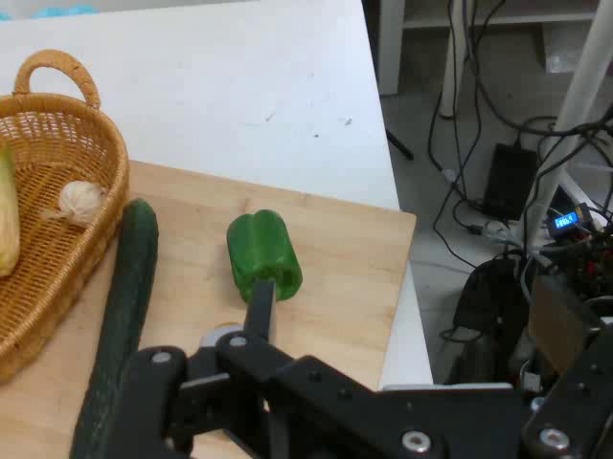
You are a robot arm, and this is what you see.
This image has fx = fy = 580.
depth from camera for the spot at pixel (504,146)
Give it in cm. 183.0 cm.
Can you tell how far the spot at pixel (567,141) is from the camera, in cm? 111.6 cm.
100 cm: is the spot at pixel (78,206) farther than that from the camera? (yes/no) No.
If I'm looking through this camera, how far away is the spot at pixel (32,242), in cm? 62.7 cm.
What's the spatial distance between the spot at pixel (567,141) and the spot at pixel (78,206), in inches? 35.7 in.
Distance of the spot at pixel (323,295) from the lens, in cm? 58.0 cm.
